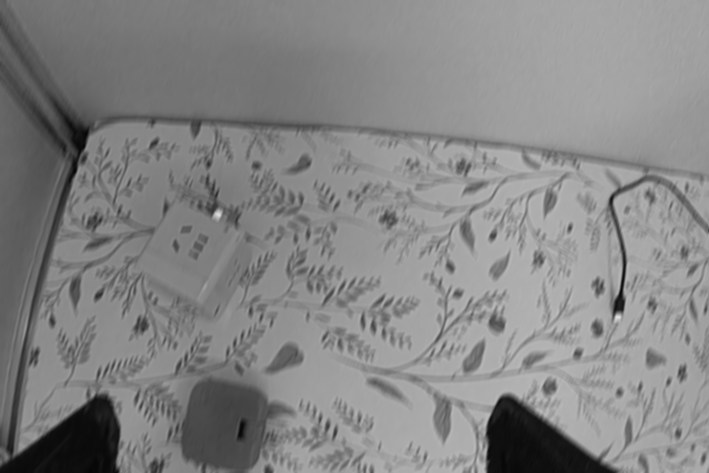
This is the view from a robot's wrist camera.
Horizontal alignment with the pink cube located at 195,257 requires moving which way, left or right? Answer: Left.
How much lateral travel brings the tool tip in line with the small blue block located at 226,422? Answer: 53 mm to the left.
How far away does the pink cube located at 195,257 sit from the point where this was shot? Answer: 283 mm.
